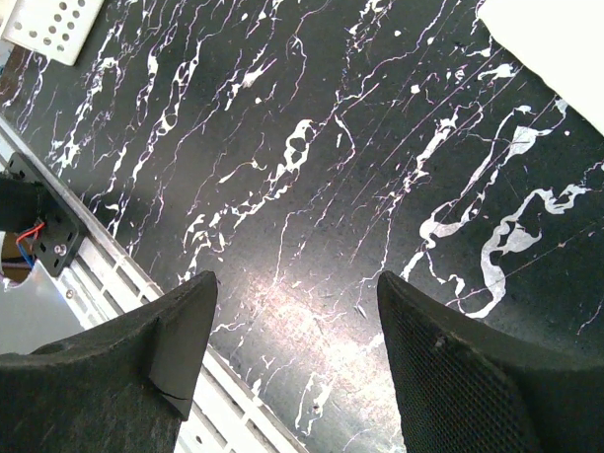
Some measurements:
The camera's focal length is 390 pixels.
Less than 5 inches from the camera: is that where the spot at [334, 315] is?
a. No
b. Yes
a

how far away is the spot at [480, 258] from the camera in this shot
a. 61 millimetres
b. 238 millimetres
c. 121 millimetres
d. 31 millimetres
b

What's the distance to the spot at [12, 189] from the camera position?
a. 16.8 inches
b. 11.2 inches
a

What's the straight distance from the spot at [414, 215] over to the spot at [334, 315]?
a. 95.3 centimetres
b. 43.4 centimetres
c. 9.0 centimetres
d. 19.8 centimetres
c

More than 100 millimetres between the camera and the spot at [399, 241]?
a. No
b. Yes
b

